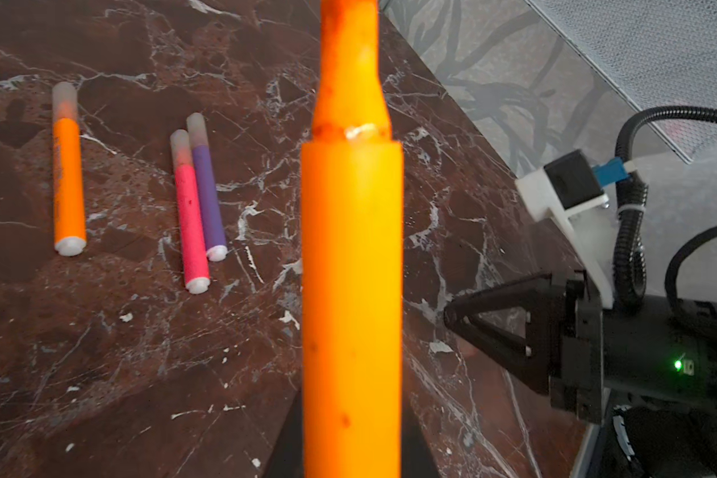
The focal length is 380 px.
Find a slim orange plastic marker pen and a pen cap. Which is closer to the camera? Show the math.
Slim orange plastic marker pen: pixel (353, 163), depth ≈ 5.0 cm
Pen cap: pixel (66, 104), depth ≈ 28.3 cm
Comparison: 5.0 < 28.3
Answer: slim orange plastic marker pen
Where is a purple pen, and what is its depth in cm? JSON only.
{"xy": [198, 135], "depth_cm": 33.3}
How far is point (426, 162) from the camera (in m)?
0.542
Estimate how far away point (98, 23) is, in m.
0.364
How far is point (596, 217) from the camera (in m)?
0.244
